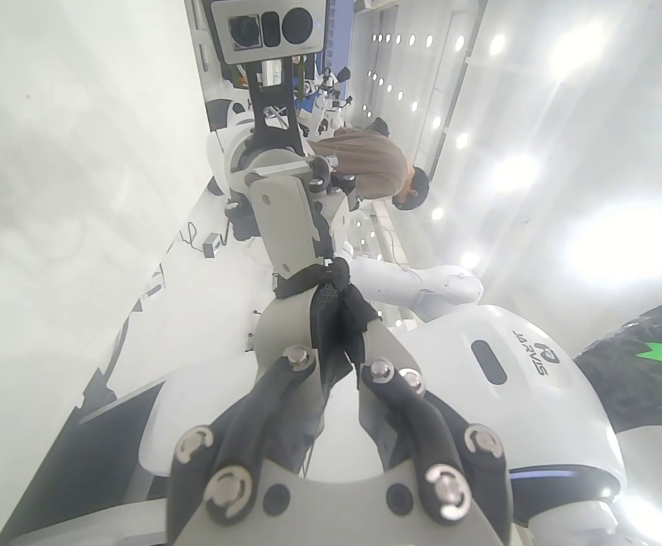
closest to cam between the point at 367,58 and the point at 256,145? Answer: The point at 256,145
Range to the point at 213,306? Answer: 2.23 m
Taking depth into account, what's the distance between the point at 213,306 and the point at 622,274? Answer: 3.44 m
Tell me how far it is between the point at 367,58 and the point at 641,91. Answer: 5.73 m
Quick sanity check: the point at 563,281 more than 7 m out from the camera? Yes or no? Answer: No
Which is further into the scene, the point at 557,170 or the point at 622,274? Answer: The point at 557,170
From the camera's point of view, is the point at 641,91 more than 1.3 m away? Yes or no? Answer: Yes
